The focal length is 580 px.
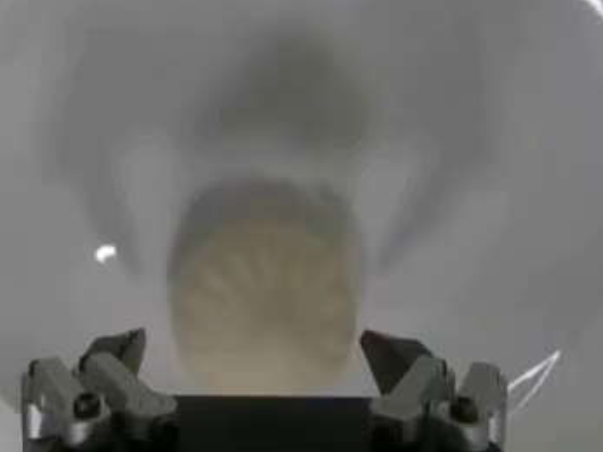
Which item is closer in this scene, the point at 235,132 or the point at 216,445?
the point at 216,445

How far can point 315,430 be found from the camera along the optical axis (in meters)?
0.15

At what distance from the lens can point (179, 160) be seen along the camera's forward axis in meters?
0.25

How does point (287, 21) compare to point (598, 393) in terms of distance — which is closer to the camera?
point (287, 21)

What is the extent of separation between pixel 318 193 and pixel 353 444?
0.13m

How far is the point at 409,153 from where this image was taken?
10.33 inches

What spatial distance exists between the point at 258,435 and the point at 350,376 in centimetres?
12.9

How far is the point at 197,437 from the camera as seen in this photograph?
0.480 feet

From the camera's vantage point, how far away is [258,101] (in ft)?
0.81

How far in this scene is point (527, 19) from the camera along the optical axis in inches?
10.15

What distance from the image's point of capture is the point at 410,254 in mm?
270

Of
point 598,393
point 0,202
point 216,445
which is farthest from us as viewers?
point 598,393

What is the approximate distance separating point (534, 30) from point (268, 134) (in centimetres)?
12.3

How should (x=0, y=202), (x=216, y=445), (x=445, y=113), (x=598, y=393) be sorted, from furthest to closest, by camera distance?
(x=598, y=393) → (x=445, y=113) → (x=0, y=202) → (x=216, y=445)

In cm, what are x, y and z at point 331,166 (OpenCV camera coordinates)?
(1.2, -2.7, 25.8)

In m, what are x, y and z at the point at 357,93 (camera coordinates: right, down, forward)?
(0.023, -0.058, 0.254)

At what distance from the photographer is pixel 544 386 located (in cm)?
29.3

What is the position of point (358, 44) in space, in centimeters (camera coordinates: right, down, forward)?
(2.4, -7.8, 25.0)

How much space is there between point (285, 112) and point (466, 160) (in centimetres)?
8.4

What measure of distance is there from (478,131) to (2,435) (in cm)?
25.7

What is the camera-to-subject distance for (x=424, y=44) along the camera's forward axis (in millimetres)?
254

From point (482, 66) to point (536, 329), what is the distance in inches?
4.90

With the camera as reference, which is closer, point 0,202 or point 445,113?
point 0,202
